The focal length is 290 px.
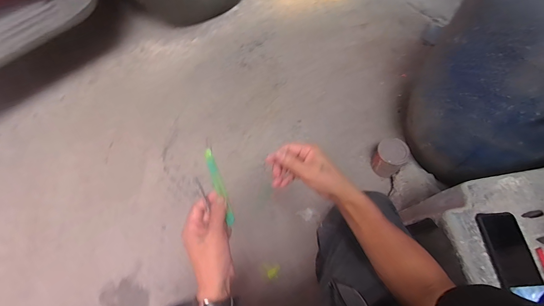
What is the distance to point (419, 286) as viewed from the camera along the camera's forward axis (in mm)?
444

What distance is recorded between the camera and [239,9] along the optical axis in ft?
5.011

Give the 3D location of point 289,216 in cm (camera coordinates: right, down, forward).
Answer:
(5.8, 21.1, 98.1)

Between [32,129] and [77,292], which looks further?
[32,129]

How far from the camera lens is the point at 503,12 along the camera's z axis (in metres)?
0.575

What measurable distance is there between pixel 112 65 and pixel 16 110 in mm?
448

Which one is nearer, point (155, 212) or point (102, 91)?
point (155, 212)

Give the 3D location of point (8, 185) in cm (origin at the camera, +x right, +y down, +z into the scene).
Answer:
(-98.0, 11.9, 109.5)

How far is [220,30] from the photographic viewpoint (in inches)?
57.46

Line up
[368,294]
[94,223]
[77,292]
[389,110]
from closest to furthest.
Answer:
[368,294]
[77,292]
[94,223]
[389,110]

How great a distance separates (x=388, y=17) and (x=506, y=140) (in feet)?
3.216

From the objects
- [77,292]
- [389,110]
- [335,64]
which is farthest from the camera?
[335,64]

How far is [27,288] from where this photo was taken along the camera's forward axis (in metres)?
0.938

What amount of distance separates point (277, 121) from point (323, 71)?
32.8 centimetres

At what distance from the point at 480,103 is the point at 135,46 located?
143.8 centimetres

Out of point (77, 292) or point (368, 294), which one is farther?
point (77, 292)

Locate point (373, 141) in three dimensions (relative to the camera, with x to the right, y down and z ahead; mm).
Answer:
(382, -43, 1105)

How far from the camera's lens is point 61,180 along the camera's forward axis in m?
1.096

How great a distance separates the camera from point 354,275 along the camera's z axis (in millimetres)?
541

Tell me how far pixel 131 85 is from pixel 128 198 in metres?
0.526

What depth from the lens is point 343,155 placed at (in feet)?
3.567

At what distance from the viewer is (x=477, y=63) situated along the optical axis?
62.7 cm

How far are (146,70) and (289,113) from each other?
2.210 feet
